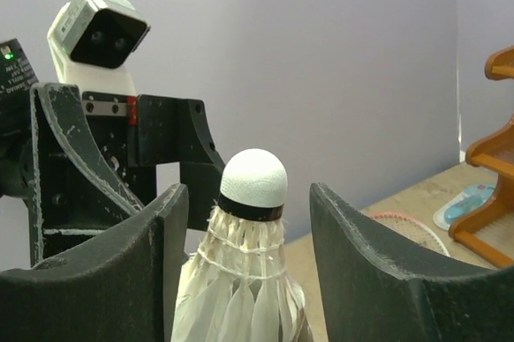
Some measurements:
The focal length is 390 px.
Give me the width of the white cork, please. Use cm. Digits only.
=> 2.5
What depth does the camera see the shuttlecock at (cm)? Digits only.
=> 14.3
